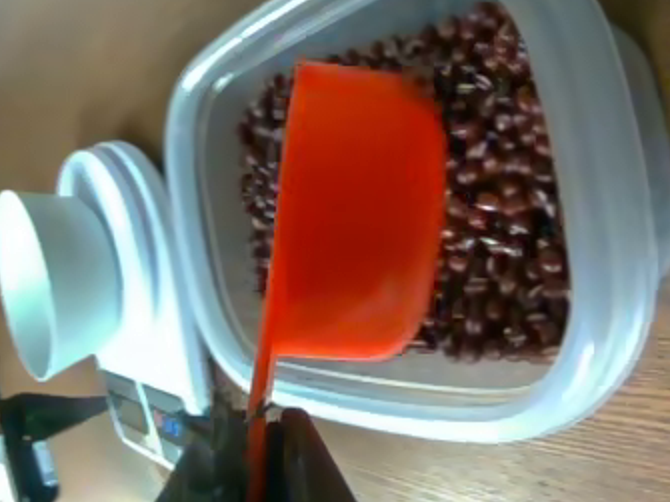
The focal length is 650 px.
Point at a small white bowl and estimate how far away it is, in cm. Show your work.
Position in the image: (55, 249)
Opposite edges: (44, 194), (72, 362)
Size in the image = √((72 − 44)² + (362 − 194)²) = 170 px
Real size ≈ 10.0 cm
Distance from the camera = focal length × real size / size in the image = 650 × 10.0 / 170 = 38.2 cm
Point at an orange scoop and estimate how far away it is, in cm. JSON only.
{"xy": [365, 145], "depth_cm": 11.2}
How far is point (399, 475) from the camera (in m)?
0.271
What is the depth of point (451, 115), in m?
0.167
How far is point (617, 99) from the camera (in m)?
0.113
